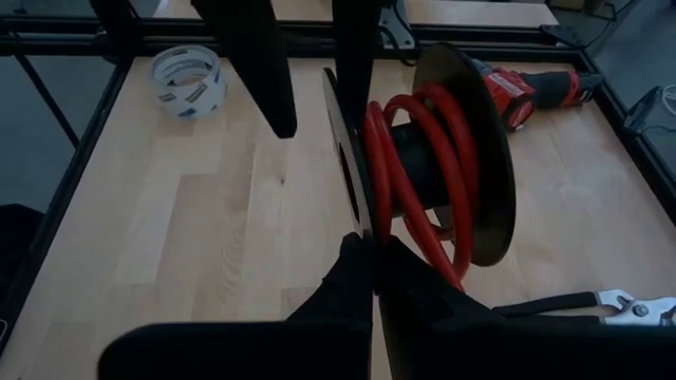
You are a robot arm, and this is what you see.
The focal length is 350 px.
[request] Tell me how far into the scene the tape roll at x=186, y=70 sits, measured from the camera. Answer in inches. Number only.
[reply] 19.3
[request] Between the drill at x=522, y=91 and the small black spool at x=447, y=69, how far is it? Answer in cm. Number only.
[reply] 40.2
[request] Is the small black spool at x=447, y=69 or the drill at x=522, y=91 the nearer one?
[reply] small black spool
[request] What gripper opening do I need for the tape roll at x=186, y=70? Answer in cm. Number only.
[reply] 8.8
